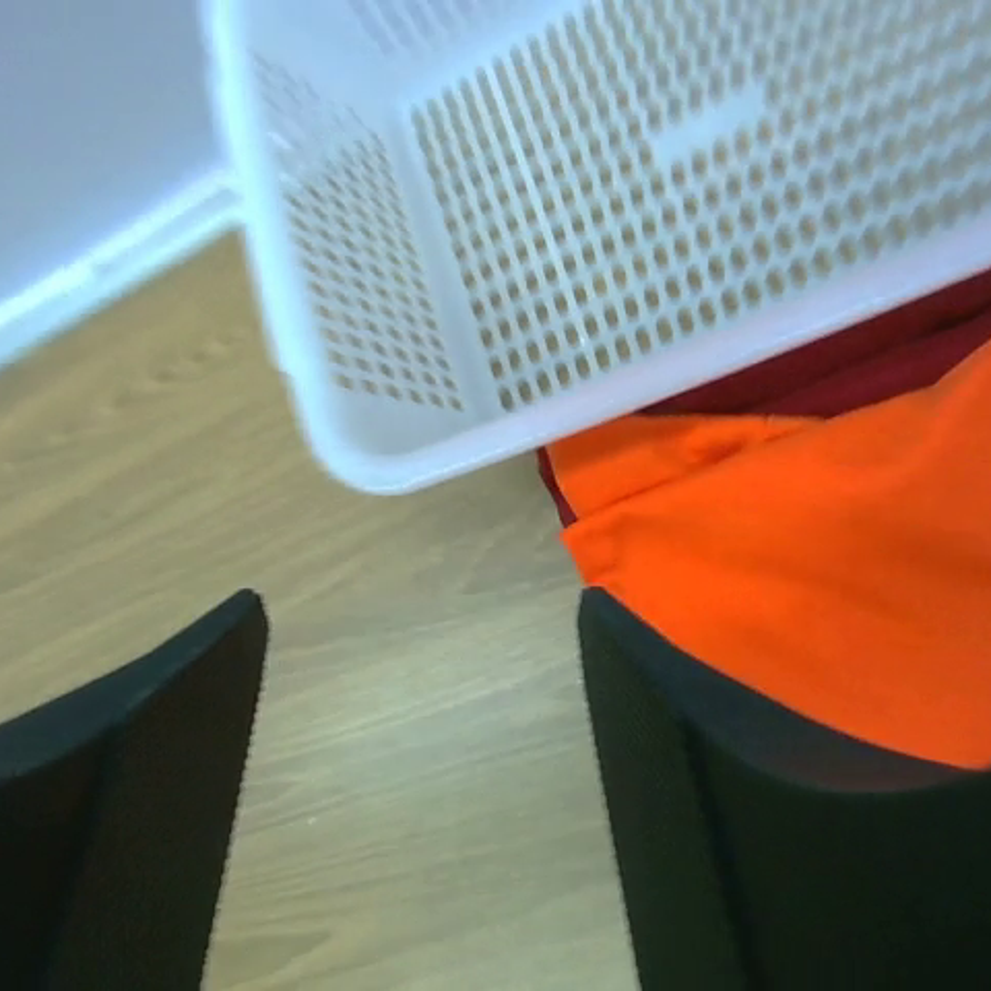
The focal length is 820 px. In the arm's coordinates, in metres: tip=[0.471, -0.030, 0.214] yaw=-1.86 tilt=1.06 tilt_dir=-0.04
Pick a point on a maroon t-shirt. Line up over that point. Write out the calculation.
Maroon t-shirt: at (899, 341)
Spot straight below the gripper: (639, 604)
Gap right in the picture ~ 0.096 m
Gap up in the picture ~ 0.086 m
Picture right, in the arm's axes = (cos(yaw), sin(yaw)) = (cos(-1.86), sin(-1.86)) = (-0.285, -0.958)
Picture up, in the arm's axes = (-sin(yaw), cos(yaw)) = (0.958, -0.285)
Move = gap right * picture right + gap up * picture up = 0.096 * (-0.285, -0.958) + 0.086 * (0.958, -0.285) = (0.055, -0.116) m
Target = tip + move = (0.471, -0.030) + (0.055, -0.116) = (0.526, -0.146) m
Distance to move = sqrt(0.055**2 + (-0.116)**2) = 0.128 m
Lined up to begin with (within 0.02 m)? 0.128 >= 0.02, so no
